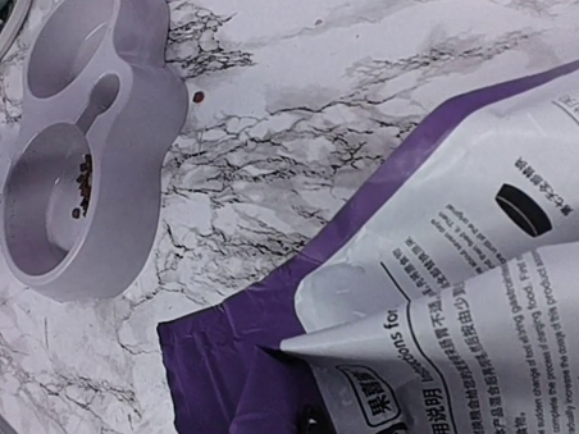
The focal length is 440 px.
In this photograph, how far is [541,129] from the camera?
0.308 ft

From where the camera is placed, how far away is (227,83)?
31.6 cm

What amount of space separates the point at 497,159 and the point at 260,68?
0.777ft

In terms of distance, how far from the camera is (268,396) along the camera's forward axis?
91 mm

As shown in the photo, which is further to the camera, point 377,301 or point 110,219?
point 110,219

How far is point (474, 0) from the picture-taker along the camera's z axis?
0.25 m

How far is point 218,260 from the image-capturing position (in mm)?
289

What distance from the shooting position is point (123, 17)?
317 millimetres

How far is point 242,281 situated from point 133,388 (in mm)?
124

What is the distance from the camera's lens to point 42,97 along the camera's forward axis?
34.6 cm

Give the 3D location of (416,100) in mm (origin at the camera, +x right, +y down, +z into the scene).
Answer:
(78, -71, 255)

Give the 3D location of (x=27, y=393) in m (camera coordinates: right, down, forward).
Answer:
(-0.250, 0.171, 0.349)

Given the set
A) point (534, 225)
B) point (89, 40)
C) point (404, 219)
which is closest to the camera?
point (534, 225)

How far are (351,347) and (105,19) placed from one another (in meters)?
0.42

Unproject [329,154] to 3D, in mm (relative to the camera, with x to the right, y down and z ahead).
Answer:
(25, -39, 272)

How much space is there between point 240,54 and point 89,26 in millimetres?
198

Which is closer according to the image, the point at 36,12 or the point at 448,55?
the point at 448,55

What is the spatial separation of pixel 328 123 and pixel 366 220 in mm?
160

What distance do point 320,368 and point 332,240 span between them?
41mm

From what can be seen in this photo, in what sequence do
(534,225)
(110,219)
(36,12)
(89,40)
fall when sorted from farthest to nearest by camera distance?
(36,12) > (89,40) > (110,219) > (534,225)

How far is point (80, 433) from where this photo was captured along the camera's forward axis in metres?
0.31

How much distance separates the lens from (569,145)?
0.297 ft

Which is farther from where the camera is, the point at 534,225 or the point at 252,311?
the point at 252,311
